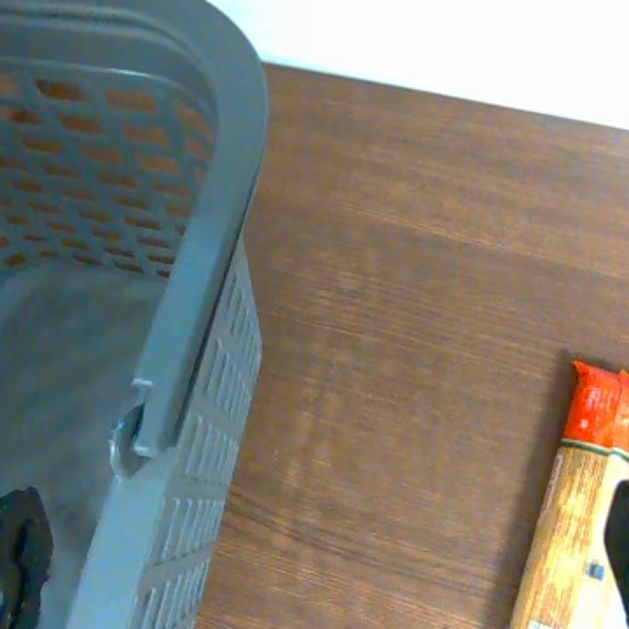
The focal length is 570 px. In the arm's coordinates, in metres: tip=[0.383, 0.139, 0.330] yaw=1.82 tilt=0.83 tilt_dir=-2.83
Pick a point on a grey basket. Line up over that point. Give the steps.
Grey basket: at (18, 140)
Where the gripper would land: (364, 533)
Gap right in the image ≈ -0.188 m
Gap up in the image ≈ 0.203 m
Image right, in the arm's axes = (cos(yaw), sin(yaw)) = (cos(1.82), sin(1.82)) = (-0.247, 0.969)
Image up, in the arm's axes = (-sin(yaw), cos(yaw)) = (-0.969, -0.247)
Move = gap right · image right + gap up · image up = -0.188 · (-0.247, 0.969) + 0.203 · (-0.969, -0.247) = (-0.150, -0.232) m
New position = tip + move = (0.383, 0.139) + (-0.150, -0.232) = (0.233, -0.093) m
Length of the move = √((-0.150)² + (-0.232)²) = 0.276 m
Already lined up (within 0.02 m)? 0.276 ≥ 0.02, so no
